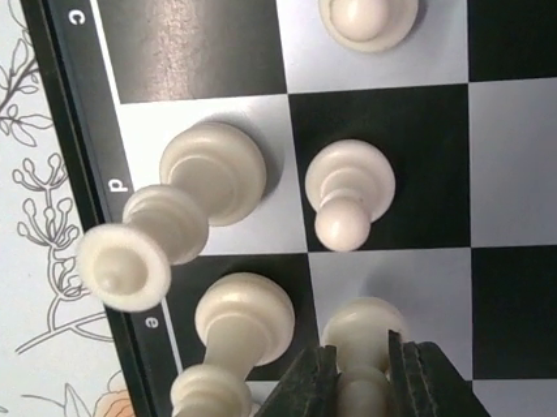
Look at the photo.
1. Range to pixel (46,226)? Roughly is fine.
It's about 0.14 m away.
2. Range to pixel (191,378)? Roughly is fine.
It's about 0.09 m away.
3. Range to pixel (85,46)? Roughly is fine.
It's about 0.10 m away.
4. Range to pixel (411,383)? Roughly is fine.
It's about 0.08 m away.
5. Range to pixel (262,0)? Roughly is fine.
It's about 0.09 m away.
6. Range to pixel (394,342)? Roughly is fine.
It's about 0.09 m away.
